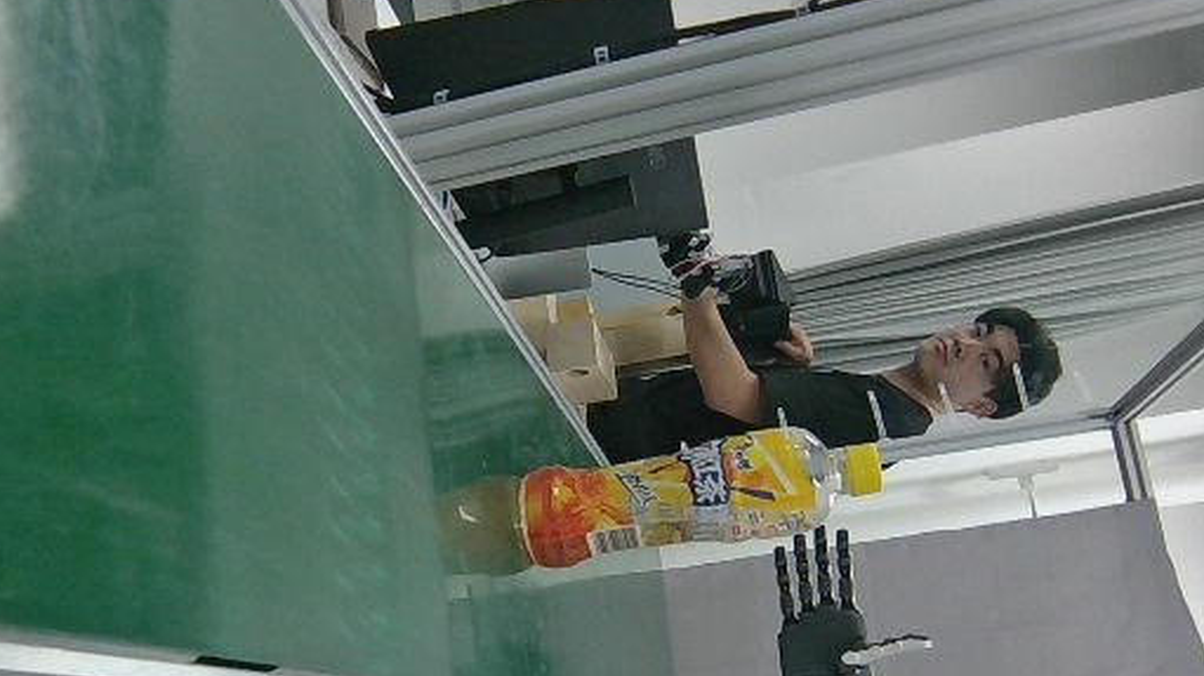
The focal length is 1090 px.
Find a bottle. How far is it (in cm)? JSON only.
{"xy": [618, 505], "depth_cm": 69.4}
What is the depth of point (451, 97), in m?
0.749
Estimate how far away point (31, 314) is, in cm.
22.3
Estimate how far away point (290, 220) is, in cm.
37.1
